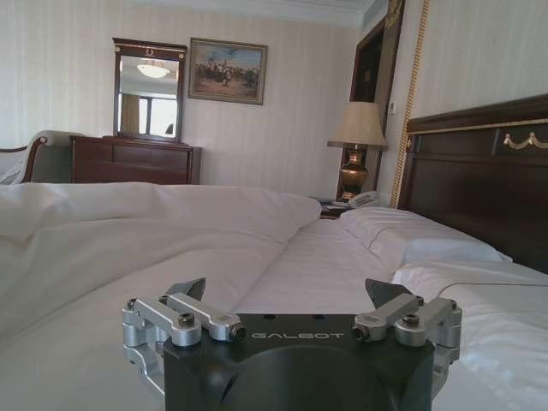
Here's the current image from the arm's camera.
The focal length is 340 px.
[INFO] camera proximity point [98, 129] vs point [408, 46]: point [408, 46]
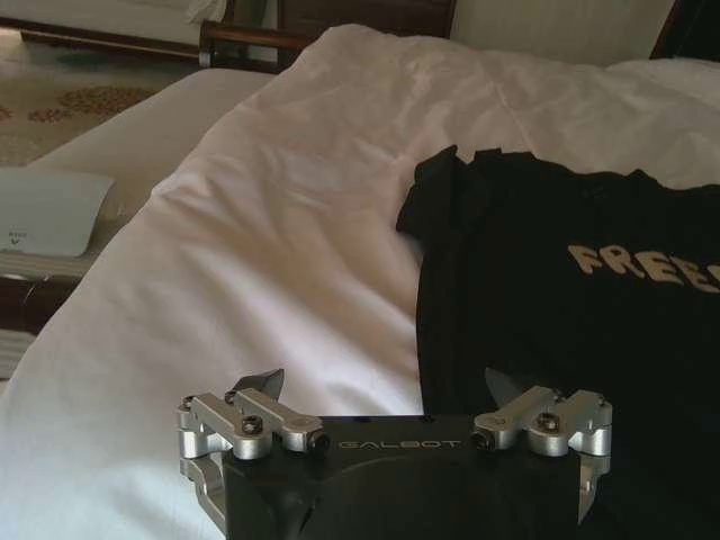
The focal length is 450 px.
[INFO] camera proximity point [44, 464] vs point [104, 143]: point [44, 464]
